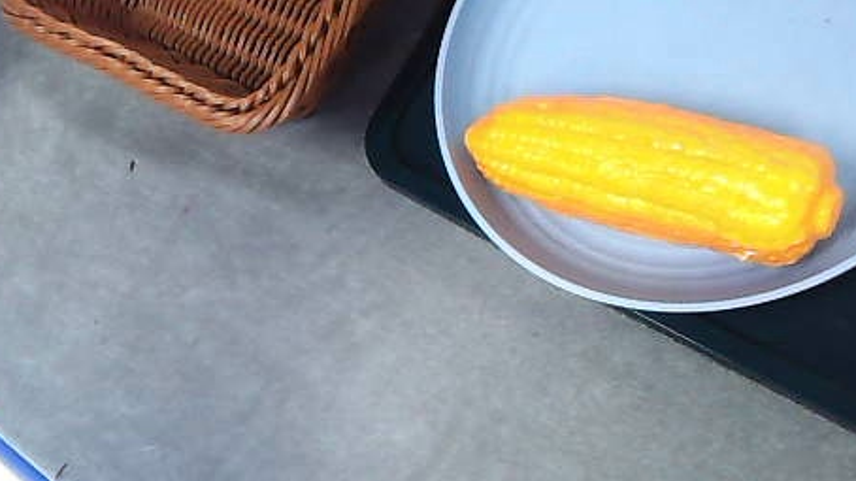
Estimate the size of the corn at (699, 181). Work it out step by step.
Physical size ≈ 13.4 cm
Edge pixels: (473, 124), (838, 216)
Size in pixels = √((838 - 473)² + (216 - 124)²) = 376 px
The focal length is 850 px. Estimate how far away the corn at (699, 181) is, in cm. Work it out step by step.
Depth = focal length × physical size / size in pixels = 850 × 13.4 / 376 = 30.3 cm
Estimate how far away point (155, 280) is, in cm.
41.7
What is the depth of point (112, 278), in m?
0.426
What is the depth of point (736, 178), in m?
0.281
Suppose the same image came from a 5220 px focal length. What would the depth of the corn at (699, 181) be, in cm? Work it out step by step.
Depth = focal length × physical size / size in pixels = 5220 × 13.4 / 376 = 186.0 cm
